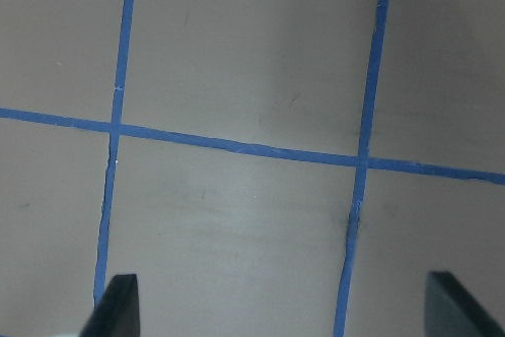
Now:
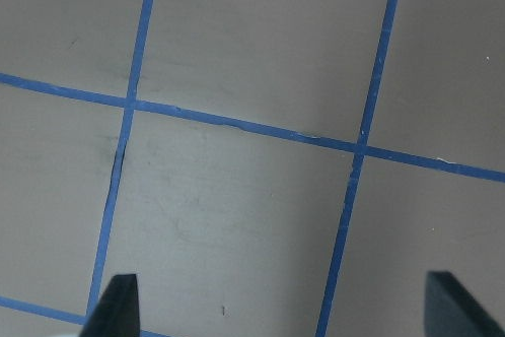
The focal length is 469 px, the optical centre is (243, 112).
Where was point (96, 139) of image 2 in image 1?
[326, 203]
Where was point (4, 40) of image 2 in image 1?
[216, 102]
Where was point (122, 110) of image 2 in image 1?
[353, 169]
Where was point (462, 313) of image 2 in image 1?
on the gripper
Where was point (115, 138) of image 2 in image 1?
[347, 201]
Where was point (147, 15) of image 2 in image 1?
[376, 64]
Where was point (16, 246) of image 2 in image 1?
[243, 323]
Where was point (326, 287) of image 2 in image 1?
out of view
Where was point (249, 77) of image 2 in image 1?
[499, 124]
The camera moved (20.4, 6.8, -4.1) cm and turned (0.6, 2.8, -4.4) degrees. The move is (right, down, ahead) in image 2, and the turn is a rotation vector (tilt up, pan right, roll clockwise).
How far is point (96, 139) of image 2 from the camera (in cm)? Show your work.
In image 1: (326, 203)
Lens distortion: small
With the camera's turn undone = (326, 203) rotated by (-0.6, -2.8, 4.4) degrees = (295, 213)
Shift in x = 295 − 96 = 199 px
Pixels from centre = 295 − 243 = 52 px
Depth = (focal length × move right − pixels from centre × move ahead) / shift = (469 × 20.4 − 52 × (-4.1)) / 199 = (9567.6 − (-213.2)) / 199 = 9780.8 / 199 = 49.1 cm
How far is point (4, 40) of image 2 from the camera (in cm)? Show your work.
In image 1: (216, 102)
Lens distortion: small
With the camera's turn undone = (216, 102) rotated by (-0.6, -2.8, 4.4) degrees = (194, 104)
Shift in x = 194 − 4 = 190 px
Pixels from centre = 194 − 243 = -49 px
Depth = (focal length × move right − pixels from centre × move ahead) / shift = (469 × 20.4 − (-49) × (-4.1)) / 190 = (9567.6 − 200.9) / 190 = 9366.7 / 190 = 49.3 cm
